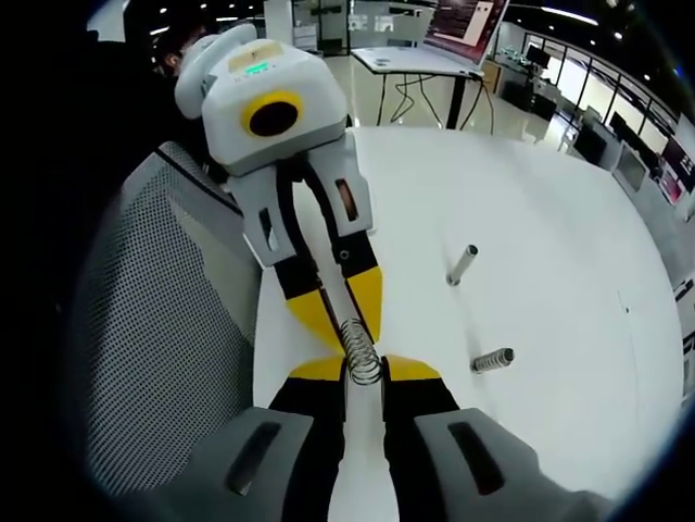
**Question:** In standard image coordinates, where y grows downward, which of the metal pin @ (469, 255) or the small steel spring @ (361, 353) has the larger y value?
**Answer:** The small steel spring.

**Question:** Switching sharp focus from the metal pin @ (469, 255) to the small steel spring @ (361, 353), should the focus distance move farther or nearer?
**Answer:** Nearer.

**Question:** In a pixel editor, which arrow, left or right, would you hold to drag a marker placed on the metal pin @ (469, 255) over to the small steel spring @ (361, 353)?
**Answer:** Left.

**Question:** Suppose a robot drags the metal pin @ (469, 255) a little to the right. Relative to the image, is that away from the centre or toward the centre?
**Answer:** Away from the centre.

